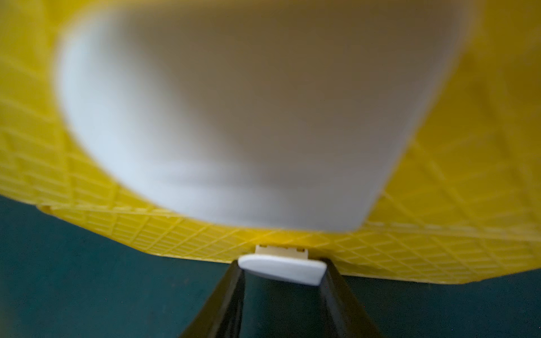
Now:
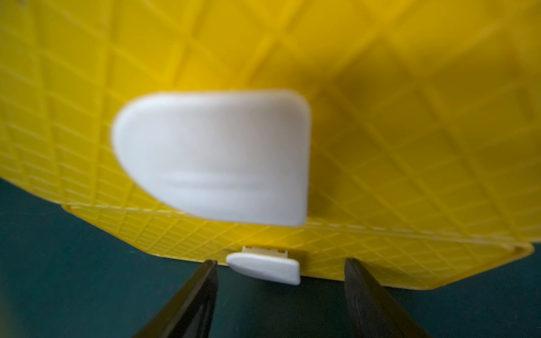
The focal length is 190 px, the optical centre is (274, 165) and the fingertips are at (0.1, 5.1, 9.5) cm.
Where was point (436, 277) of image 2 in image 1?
[475, 273]
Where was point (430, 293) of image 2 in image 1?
[459, 287]
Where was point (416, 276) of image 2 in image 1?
[451, 272]
